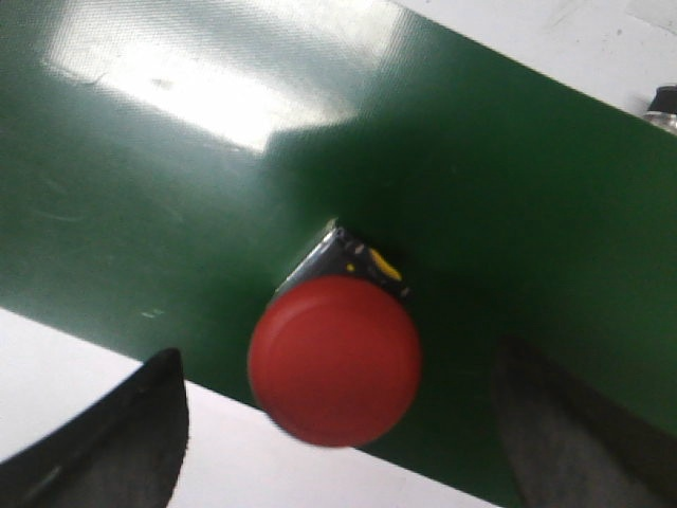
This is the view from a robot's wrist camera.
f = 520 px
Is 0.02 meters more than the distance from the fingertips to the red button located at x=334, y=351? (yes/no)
yes
